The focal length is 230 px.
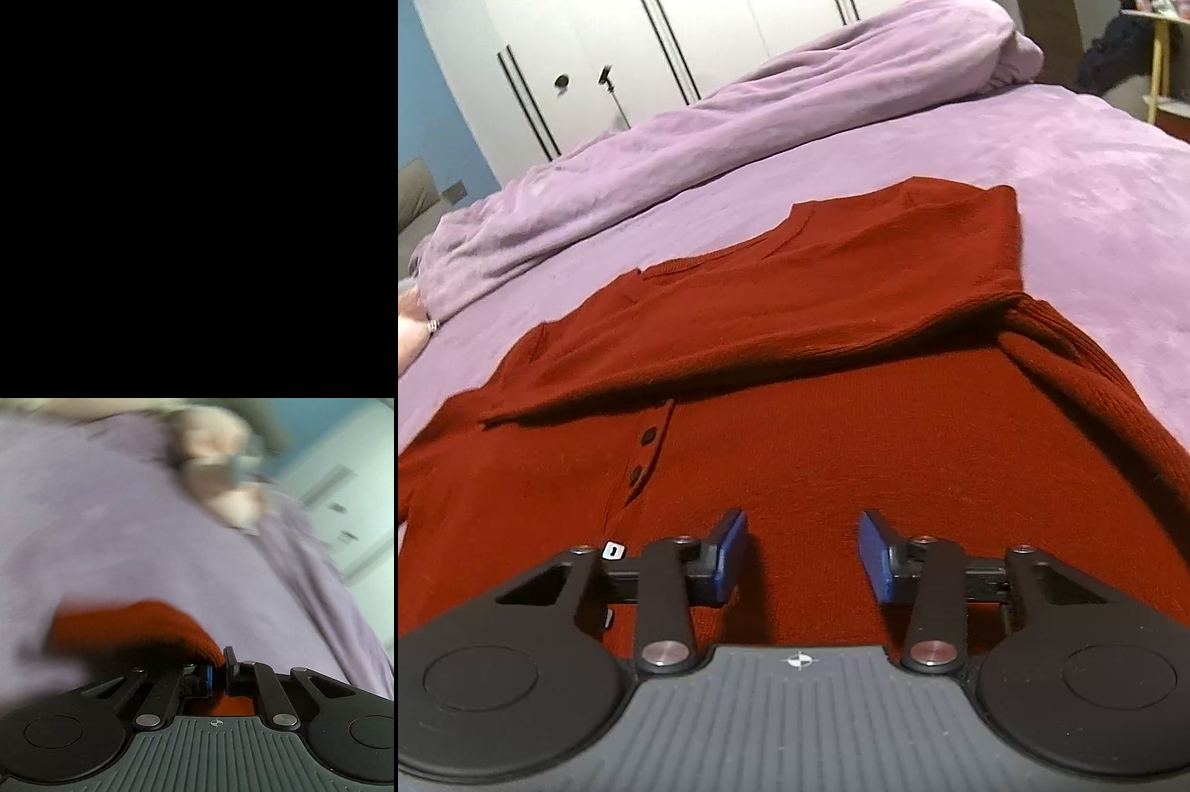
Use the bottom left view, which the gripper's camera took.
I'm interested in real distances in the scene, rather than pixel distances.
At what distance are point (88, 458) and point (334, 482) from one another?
7.367 feet

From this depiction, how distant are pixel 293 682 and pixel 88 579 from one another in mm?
195

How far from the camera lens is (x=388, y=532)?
1.51 metres

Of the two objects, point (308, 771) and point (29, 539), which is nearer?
point (308, 771)

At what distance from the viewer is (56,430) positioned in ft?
1.01

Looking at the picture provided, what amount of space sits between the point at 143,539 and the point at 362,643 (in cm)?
86.6

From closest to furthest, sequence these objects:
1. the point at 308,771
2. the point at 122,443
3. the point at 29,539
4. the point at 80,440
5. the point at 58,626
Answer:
the point at 308,771 < the point at 58,626 < the point at 29,539 < the point at 80,440 < the point at 122,443

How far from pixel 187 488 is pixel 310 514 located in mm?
1854

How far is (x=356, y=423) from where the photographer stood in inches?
57.40

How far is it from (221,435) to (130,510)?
465mm

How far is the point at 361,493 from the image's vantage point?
161.5cm

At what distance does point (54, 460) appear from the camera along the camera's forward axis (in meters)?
0.26

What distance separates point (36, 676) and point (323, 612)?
750 mm

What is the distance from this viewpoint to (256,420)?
3.300 ft

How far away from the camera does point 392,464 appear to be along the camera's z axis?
1.34 meters

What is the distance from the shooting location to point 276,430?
3.709 feet

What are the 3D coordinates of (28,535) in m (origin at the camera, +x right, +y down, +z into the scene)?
(-0.165, -0.057, 0.176)

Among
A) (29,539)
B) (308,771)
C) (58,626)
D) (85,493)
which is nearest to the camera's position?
(308,771)

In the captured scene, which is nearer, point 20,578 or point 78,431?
point 20,578

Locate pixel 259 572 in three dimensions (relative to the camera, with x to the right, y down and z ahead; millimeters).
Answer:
(158, -57, 571)

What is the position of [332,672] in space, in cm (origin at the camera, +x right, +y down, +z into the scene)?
(36.5, 21.2, 53.2)

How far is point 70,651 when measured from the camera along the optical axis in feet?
0.48

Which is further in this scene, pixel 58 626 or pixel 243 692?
pixel 58 626
